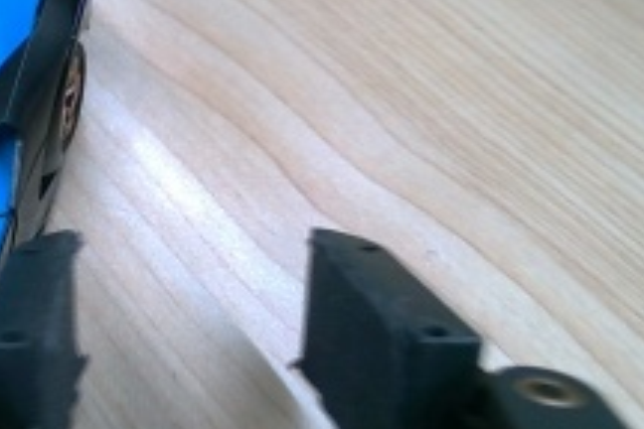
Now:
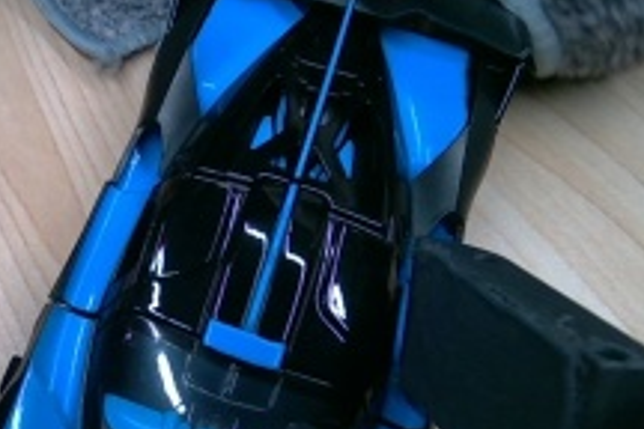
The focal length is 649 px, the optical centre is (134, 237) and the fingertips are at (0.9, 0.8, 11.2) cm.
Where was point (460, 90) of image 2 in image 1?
[33, 3]
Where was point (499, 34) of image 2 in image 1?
out of view
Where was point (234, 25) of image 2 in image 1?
out of view
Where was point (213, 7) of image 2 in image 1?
out of view
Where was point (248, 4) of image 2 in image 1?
out of view
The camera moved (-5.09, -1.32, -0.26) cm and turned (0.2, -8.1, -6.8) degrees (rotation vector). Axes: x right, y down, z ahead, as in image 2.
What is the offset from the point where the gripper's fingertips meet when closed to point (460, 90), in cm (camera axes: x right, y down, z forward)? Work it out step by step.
Match in image 1: (33, 3)
Lens distortion: small
Without the rotation = (33, 3) rotated by (-0.2, 8.1, 6.8) degrees = (153, 3)
Parallax in x = 153 - 460 = -307 px
Pixels from centre = 153 - 134 = 19 px
Depth = (focal length · move right - pixels from centre · move ahead) / parallax = (649 · (-5.09) - 19 · (-0.26)) / (-307) = (-3303.41 - (-4.94)) / (-307) = -3298.47 / (-307) = 10.7 cm
Right of the camera = (x - centre x) · depth / focal length = (460 - 134) · 10.7 / 649 = 5.4 cm
Down from the camera = (y - centre y) · depth / focal length = (90 - 237) · 10.7 / 649 = -2.4 cm
Offset = (right, down, depth) - fingertips = (5.4, -2.4, 10.7) - (0.9, 0.8, 11.2) = (4.5, -3.2, -0.5) cm
Between the fingers? no
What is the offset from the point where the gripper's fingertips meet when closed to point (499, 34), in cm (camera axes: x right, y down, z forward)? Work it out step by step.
Match in image 1: out of view, so can't triangulate
Depth by eye ≈ 11.0 cm
Right of the camera = (x - centre x) · depth / focal length = (499 - 134) · 11.0 / 649 = 6.2 cm
Down from the camera = (y - centre y) · depth / focal length = (34 - 237) · 11.0 / 649 = -3.4 cm
Offset = (right, down, depth) - fingertips = (6.2, -3.4, 11.0) - (0.9, 0.8, 11.2) = (5.3, -4.2, -0.2) cm
Between the fingers? no
